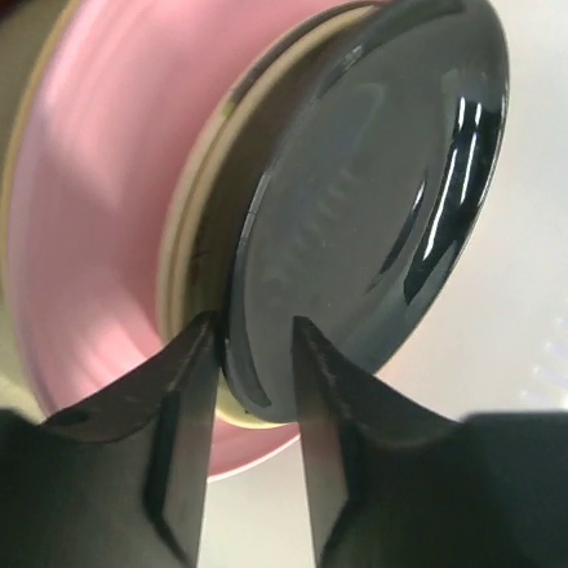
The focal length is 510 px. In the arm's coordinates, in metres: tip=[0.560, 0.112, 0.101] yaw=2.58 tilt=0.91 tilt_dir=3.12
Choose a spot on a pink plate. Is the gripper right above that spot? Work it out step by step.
Pink plate: pixel (169, 22)
Where the gripper would land: (253, 324)
Gap right in the image ≈ -0.015 m
Gap up in the image ≈ 0.082 m
Image right, in the arm's axes = (cos(yaw), sin(yaw)) = (cos(2.58), sin(2.58)) = (-0.846, 0.533)
Image up, in the arm's axes = (-sin(yaw), cos(yaw)) = (-0.533, -0.846)
Move = gap right × image right + gap up × image up = -0.015 × (-0.846, 0.533) + 0.082 × (-0.533, -0.846) = (-0.031, -0.077) m
Goal = tip + move = (0.560, 0.112) + (-0.031, -0.077) = (0.529, 0.035) m
Length of the move = √((-0.031)² + (-0.077)²) = 0.083 m
Lined up (within 0.02 m)? 0.083 ≥ 0.02, so no
